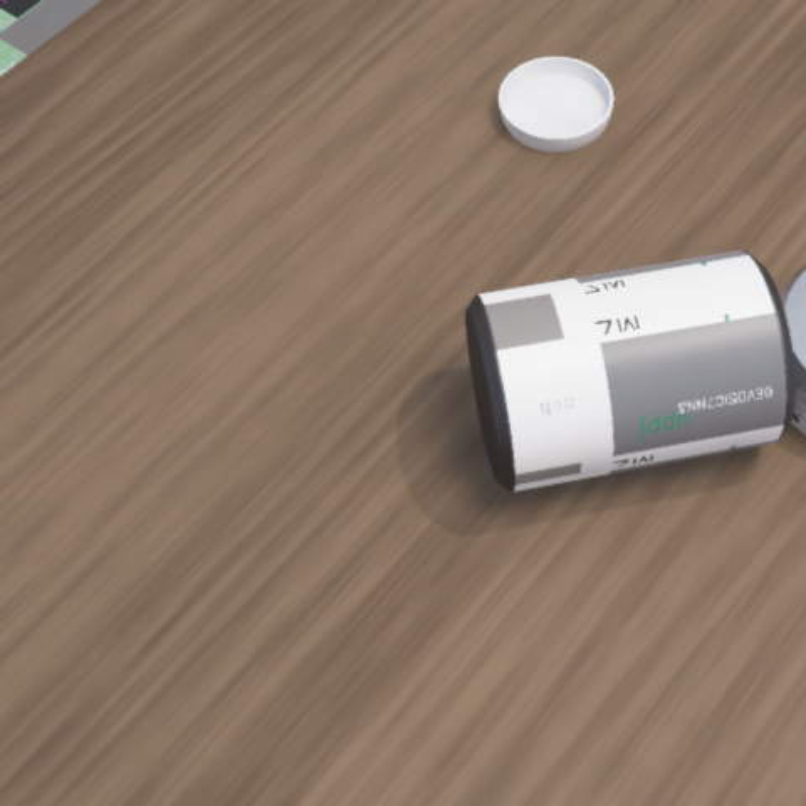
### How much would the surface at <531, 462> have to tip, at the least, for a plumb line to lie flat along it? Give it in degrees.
10

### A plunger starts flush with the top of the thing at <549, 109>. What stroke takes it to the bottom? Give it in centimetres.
0.9

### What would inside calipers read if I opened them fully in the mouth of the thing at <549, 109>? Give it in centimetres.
5.0

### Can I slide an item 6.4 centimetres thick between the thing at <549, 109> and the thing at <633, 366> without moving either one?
yes

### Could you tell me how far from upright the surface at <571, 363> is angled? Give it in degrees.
65

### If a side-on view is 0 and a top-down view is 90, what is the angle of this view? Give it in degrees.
56

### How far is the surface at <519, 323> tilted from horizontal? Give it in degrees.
5

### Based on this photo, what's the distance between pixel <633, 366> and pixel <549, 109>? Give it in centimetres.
20.4

